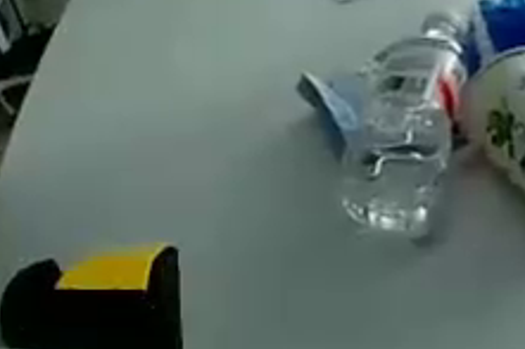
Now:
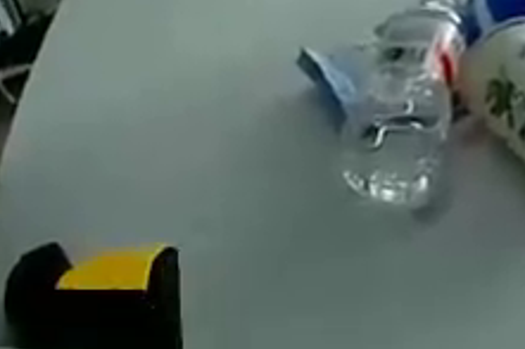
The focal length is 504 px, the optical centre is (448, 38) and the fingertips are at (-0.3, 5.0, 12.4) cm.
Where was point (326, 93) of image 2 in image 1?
[326, 120]
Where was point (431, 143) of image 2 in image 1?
[431, 172]
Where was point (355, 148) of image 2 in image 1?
[354, 176]
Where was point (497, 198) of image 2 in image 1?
[497, 228]
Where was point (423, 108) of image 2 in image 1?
[423, 137]
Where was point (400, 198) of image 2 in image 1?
[399, 227]
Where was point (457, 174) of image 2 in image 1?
[457, 204]
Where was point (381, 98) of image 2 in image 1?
[381, 128]
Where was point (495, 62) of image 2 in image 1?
[496, 93]
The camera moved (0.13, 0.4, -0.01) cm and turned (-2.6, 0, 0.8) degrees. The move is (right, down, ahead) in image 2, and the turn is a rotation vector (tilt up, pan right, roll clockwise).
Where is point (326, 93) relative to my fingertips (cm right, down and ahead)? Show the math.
In image 1: (326, 120)
Lens distortion: small
With the camera's turn undone = (326, 120) rotated by (2.6, 0, -0.8) degrees = (328, 98)
Parallax in y = 98 - 93 = 5 px, too small to triangulate
Estimated depth ≈ 37.0 cm
Right of the camera ≈ -9.2 cm
Down from the camera ≈ 4.2 cm
Offset = (right, down, depth) - fingertips = (-9.2, 4.2, 37.0) - (-0.3, 5.0, 12.4) = (-8.9, -0.8, 24.6) cm
Between the fingers? no
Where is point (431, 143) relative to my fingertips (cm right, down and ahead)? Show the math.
In image 1: (431, 172)
Lens distortion: small
With the camera's turn undone = (431, 172) rotated by (2.6, 0, -0.8) degrees = (433, 148)
Parallax in y = 148 - 143 = 5 px, too small to triangulate
Estimated depth ≈ 29.9 cm
Right of the camera = (x - centre x) × depth / focal length = (431 - 448) × 29.9 / 504 = -1.0 cm
Down from the camera = (y - centre y) × depth / focal length = (143 - 38) × 29.9 / 504 = 6.2 cm
Offset = (right, down, depth) - fingertips = (-1.0, 6.2, 29.9) - (-0.3, 5.0, 12.4) = (-0.7, 1.2, 17.5) cm
Between the fingers? no
